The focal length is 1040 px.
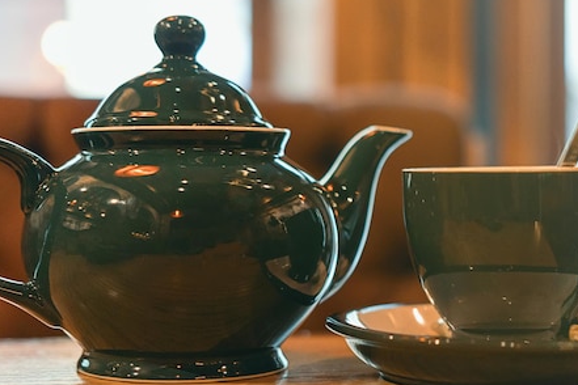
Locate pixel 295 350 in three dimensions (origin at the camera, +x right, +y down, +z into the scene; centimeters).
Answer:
(0, 10, 69)

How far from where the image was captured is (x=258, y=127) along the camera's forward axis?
0.57 meters

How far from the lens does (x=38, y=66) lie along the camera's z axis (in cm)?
241

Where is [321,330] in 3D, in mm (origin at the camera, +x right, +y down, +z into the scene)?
(36, 151, 1141)

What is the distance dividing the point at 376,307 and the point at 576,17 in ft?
5.30

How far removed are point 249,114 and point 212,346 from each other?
0.13 m

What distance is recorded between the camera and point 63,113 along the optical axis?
105 centimetres

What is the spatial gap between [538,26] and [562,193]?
170 cm

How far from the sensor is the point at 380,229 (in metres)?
1.15

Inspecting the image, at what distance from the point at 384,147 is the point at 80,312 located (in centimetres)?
22

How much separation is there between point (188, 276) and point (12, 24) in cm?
201

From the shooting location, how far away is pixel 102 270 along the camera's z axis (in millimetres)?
523

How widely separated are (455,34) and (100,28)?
812 millimetres

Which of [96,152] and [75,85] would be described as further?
[75,85]

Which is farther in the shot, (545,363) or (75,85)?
(75,85)

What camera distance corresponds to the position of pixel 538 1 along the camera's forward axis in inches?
84.5

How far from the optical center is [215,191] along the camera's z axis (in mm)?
530

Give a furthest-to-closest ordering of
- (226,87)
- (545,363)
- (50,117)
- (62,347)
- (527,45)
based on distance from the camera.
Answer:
(527,45) → (50,117) → (62,347) → (226,87) → (545,363)

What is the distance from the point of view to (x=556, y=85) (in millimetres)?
2153

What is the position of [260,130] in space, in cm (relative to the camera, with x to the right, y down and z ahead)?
(-2, -3, 57)

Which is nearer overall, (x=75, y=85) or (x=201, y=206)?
(x=201, y=206)

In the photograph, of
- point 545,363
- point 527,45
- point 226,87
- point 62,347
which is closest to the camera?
point 545,363

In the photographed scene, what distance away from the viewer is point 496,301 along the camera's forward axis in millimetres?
538
